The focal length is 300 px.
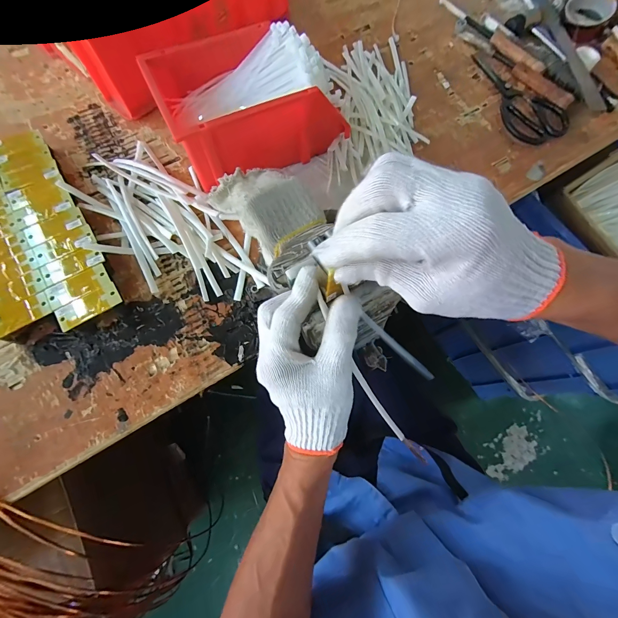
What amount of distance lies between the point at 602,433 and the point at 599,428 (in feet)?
0.080

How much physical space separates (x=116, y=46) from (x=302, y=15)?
40.9 cm

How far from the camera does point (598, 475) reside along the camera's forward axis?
1104 mm

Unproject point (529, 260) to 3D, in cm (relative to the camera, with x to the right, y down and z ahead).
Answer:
(13.0, -2.8, 17.7)

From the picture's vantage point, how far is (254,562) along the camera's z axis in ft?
0.841

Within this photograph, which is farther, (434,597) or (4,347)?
(4,347)

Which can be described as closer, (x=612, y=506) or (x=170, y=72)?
(x=612, y=506)

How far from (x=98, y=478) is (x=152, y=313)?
497mm

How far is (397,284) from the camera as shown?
0.200 metres

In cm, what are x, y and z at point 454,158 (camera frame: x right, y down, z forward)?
(24.8, -25.6, 50.9)

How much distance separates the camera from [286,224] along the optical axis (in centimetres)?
31.4

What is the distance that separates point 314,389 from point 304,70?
424 millimetres

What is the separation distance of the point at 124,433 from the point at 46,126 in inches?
20.26

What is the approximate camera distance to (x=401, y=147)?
49.9cm

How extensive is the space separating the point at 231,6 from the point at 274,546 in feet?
2.542

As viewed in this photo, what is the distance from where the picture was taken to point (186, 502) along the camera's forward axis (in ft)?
2.826

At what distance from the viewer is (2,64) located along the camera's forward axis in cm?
54.1

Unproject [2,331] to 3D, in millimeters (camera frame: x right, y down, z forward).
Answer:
(-354, 26, 346)

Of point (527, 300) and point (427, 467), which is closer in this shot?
point (527, 300)

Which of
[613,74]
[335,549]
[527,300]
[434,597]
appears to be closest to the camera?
[527,300]

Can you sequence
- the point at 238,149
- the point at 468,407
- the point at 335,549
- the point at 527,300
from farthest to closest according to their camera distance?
1. the point at 468,407
2. the point at 238,149
3. the point at 335,549
4. the point at 527,300

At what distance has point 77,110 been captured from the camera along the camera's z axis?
20.09 inches

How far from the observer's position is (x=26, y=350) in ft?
1.220
